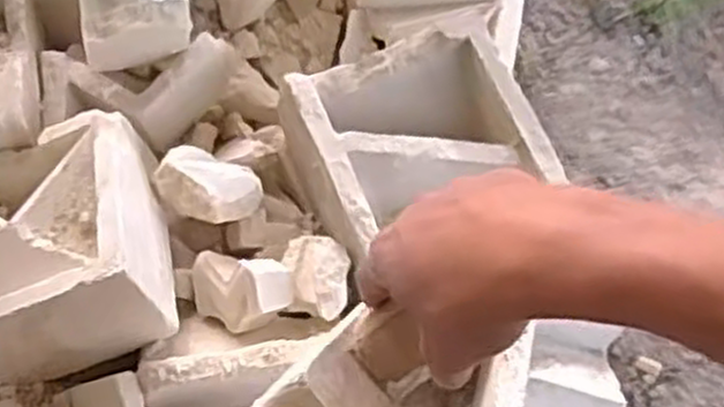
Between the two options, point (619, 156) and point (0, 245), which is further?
point (619, 156)

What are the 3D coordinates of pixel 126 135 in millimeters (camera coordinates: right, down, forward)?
(-207, -60, 761)

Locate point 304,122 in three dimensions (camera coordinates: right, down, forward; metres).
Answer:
(-0.052, -0.071, 0.779)

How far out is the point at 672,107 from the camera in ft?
3.54

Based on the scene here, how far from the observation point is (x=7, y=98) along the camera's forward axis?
2.532 ft

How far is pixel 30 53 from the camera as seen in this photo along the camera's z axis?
0.84 m

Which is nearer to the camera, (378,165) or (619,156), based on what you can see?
(378,165)

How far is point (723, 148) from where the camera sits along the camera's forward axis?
1.09m

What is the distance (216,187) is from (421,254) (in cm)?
42.7

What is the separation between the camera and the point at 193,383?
69.2cm

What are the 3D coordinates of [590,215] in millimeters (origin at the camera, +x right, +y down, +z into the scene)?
(79, 4, 332)

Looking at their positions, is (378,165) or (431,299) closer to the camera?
(431,299)

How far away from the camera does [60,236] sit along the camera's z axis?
0.71 m

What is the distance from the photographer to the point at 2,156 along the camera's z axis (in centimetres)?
77.4

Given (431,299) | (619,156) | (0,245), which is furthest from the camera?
(619,156)

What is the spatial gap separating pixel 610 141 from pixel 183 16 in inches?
19.06

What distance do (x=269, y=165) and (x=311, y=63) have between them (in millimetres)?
173

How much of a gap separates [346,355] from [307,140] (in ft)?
1.06

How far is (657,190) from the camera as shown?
0.97 m

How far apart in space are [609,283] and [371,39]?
0.71 meters

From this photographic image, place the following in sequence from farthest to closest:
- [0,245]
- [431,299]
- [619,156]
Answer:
[619,156] > [0,245] > [431,299]

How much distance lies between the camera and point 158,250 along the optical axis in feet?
2.44

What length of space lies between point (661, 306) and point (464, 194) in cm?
10.1
